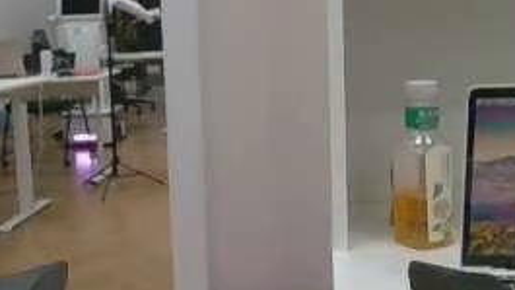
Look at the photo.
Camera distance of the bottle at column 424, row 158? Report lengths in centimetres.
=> 91.0
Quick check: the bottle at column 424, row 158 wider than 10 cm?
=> No.
